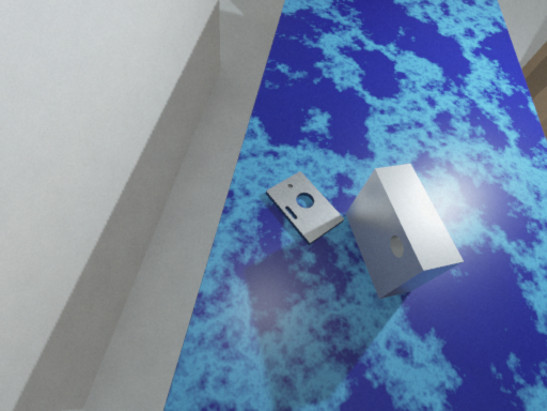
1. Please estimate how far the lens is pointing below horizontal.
59 degrees
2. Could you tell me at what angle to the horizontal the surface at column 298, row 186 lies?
1 degree
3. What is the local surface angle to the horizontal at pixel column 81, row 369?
90 degrees
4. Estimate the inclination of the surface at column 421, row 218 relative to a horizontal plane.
0 degrees
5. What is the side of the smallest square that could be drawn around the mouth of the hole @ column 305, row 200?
0.040 m
